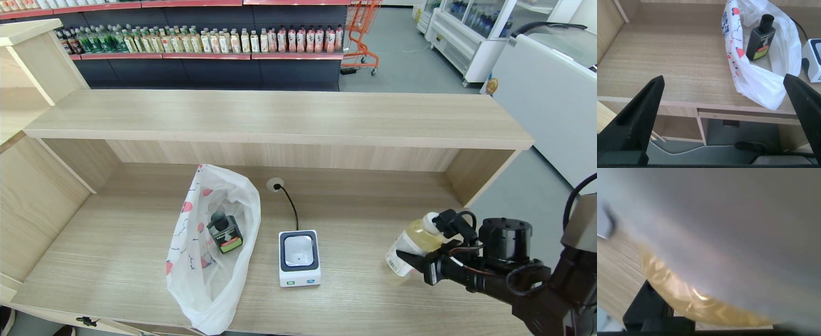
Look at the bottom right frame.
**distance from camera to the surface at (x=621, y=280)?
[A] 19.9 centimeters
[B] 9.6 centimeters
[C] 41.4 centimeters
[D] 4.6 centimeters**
A

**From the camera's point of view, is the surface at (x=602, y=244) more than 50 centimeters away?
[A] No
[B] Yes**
A

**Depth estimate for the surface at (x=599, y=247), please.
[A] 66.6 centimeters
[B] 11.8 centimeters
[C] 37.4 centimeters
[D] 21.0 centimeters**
D

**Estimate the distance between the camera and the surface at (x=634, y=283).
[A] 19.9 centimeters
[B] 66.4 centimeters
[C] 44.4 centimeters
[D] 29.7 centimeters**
A

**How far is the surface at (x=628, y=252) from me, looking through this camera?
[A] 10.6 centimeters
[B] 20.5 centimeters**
B

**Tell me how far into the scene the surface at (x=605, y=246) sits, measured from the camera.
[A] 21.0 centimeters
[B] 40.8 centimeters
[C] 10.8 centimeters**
A

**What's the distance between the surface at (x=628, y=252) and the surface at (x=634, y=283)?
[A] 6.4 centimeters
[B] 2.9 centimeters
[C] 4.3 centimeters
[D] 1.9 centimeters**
C

